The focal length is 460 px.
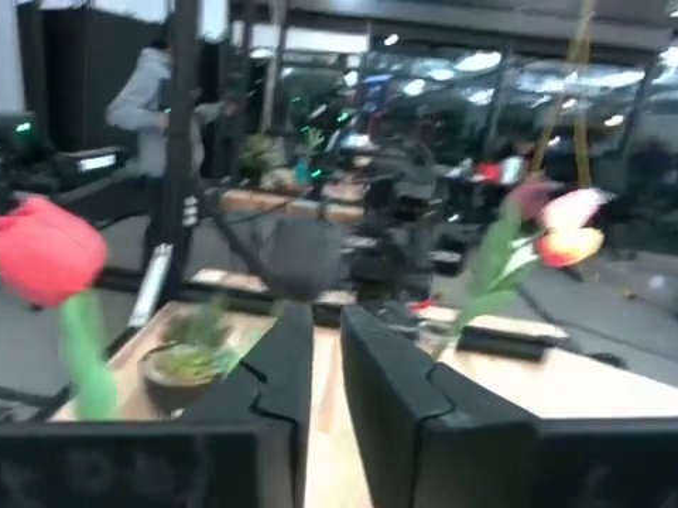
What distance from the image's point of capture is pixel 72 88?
3.206 metres

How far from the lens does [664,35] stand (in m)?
4.317

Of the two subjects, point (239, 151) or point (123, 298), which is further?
point (239, 151)

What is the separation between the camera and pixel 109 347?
63.6 cm

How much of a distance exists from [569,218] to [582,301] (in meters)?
3.826

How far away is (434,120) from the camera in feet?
14.749

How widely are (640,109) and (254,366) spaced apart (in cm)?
535.7

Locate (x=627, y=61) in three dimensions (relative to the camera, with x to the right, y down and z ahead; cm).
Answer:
(257.8, -173.4, 437.3)

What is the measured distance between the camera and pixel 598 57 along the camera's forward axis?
436.8cm

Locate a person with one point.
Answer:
(149, 98)

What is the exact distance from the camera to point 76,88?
3.203m

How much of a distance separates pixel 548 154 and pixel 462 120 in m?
0.883

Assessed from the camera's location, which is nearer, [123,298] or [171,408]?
[171,408]

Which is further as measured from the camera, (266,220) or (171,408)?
(266,220)

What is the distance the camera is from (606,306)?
3.782 meters

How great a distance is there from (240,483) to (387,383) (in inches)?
1.57

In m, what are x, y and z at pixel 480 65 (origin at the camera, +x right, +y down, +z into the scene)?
(1.298, -1.744, 4.379)

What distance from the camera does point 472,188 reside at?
421.5 centimetres
